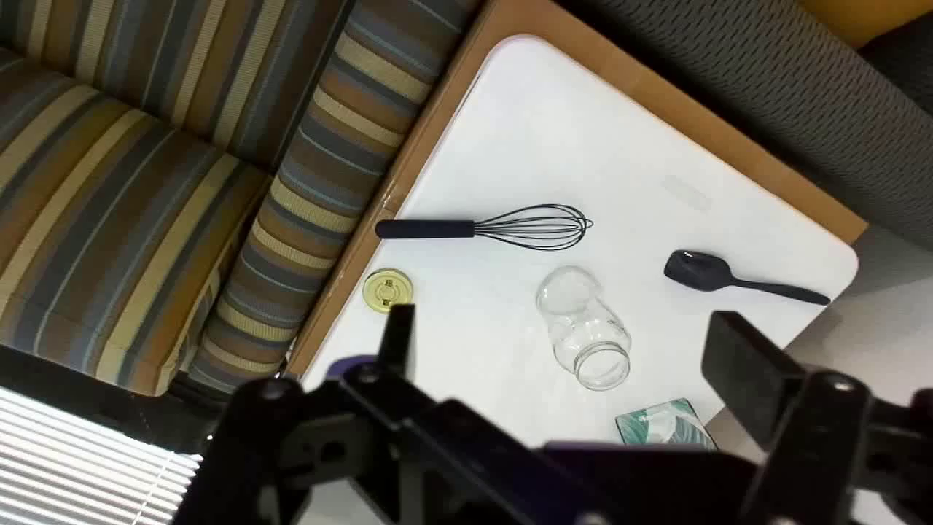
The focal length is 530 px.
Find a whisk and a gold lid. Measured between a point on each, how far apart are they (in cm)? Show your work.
Whisk: pixel (545, 227), depth ~ 68.9 cm
Gold lid: pixel (387, 286), depth ~ 71.7 cm
Difference in the image plane ~ 22.2 cm
Depth difference = 71.7 - 68.9 = 2.8 cm
Distance = sqrt(difference in the image plane**2 + depth difference**2) = sqrt(22.2**2 + 2.8**2) = 22.4 cm
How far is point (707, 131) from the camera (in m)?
0.684
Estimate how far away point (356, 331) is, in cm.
76.1
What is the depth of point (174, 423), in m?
1.121
